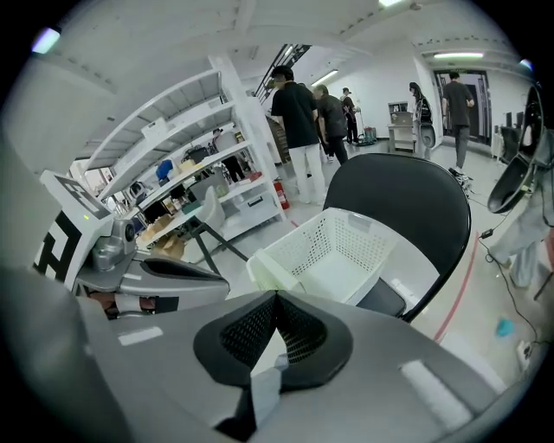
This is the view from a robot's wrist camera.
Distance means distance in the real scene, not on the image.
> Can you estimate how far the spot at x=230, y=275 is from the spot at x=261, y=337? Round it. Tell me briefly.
Roughly 1.3 m.
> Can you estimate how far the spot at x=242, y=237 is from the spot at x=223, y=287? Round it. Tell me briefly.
Roughly 1.6 m.
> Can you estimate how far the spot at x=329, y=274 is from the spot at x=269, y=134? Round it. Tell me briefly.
Roughly 4.0 m.
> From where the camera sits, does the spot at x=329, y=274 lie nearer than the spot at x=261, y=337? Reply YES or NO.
NO
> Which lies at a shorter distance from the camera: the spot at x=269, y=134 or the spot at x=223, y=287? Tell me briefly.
Pretty sure it's the spot at x=223, y=287.
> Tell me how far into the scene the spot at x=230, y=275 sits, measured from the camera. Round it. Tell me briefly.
Close to 1.2 m.
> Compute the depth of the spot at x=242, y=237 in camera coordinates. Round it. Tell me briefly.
Maybe 1.7 m.
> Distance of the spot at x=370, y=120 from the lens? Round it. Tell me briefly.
2.7 m from the camera.
